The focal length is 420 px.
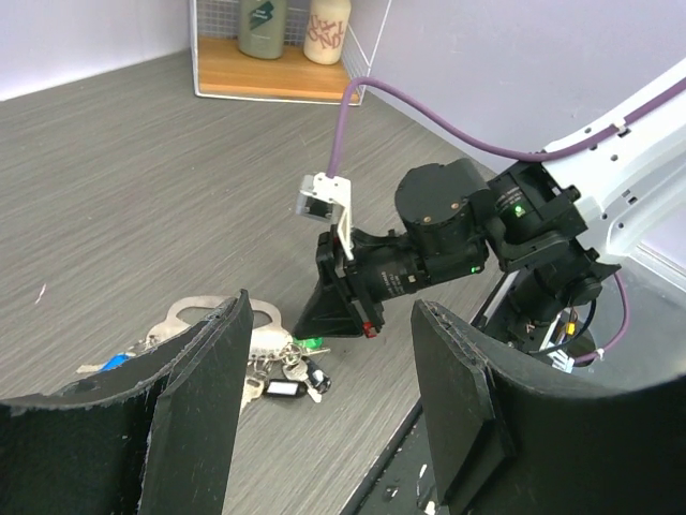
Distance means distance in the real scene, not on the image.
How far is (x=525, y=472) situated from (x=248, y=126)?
27.18 inches

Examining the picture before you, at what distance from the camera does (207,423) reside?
98mm

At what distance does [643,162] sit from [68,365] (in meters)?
0.53

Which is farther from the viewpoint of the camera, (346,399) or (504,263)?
(346,399)

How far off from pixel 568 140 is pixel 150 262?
1.460ft

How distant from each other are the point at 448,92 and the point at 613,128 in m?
0.51

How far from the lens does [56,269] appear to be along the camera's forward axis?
45.4 cm

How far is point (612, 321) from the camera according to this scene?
0.60 m

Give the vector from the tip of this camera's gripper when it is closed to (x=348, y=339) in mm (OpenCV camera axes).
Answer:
(9, 74, 337)

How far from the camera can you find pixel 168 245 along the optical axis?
50.8cm

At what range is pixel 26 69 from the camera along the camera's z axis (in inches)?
23.96

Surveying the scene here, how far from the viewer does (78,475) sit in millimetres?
55

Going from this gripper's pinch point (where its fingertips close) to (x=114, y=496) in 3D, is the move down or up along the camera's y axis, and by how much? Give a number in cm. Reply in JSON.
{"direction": "down", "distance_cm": 1.7}

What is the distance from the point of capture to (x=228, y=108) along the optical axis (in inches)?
27.48

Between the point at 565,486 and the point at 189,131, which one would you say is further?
the point at 189,131

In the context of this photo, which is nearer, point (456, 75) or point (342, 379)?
point (342, 379)

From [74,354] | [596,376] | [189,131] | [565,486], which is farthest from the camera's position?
[189,131]

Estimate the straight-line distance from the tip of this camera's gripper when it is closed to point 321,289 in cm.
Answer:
24.8

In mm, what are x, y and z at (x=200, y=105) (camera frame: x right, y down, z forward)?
(-235, -253, 687)

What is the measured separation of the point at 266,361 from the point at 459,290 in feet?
0.92

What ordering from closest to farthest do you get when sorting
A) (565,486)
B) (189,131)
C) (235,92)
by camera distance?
(565,486) < (189,131) < (235,92)

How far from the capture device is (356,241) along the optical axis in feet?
1.29

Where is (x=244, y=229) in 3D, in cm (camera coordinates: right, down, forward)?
(-13.0, -4.0, 55.1)

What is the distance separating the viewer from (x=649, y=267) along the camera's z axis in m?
0.70

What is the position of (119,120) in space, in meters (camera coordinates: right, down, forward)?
(-0.334, -0.206, 0.620)

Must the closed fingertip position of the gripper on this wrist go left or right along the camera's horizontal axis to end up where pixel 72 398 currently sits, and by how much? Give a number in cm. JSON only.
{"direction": "left", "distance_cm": 3.8}

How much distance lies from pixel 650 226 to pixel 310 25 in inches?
26.39
